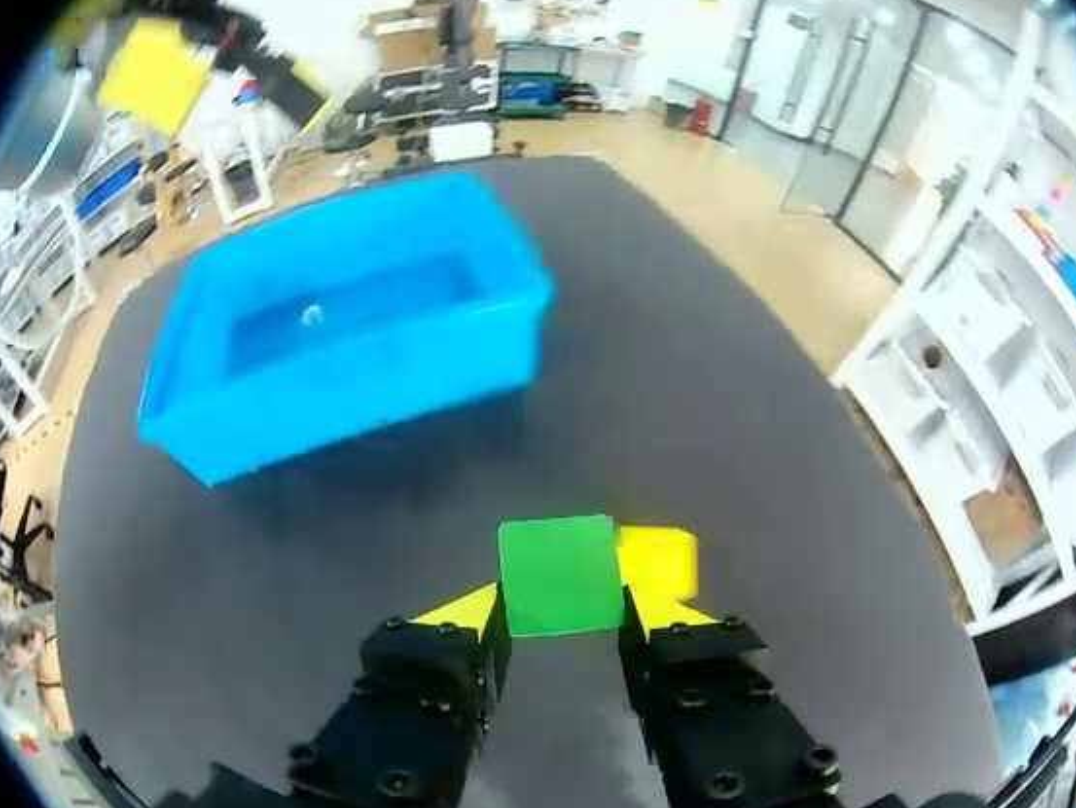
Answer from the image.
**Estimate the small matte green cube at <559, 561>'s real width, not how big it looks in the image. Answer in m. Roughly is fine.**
Approx. 0.03 metres.

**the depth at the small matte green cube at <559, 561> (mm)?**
Approx. 102 millimetres.

